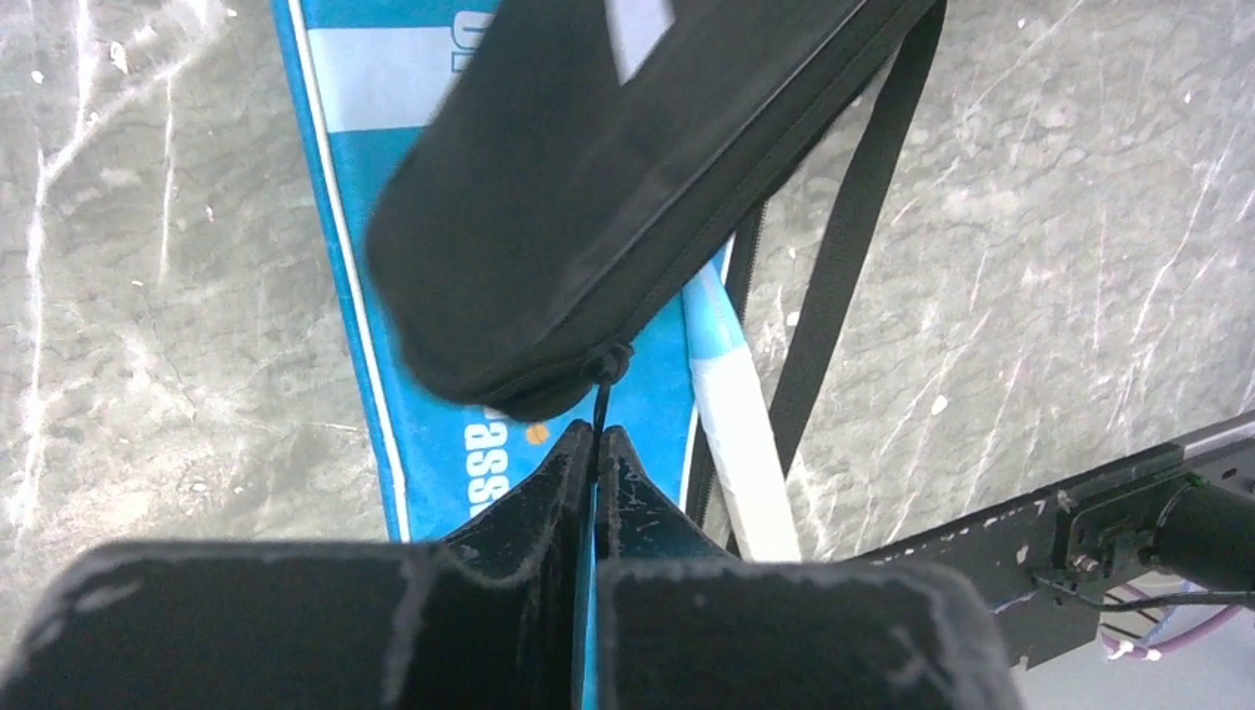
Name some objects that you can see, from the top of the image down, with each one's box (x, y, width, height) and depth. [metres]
1. black strap: [770, 0, 176, 476]; 0.280 m
2. white blue tube: [682, 265, 119, 297]; 0.246 m

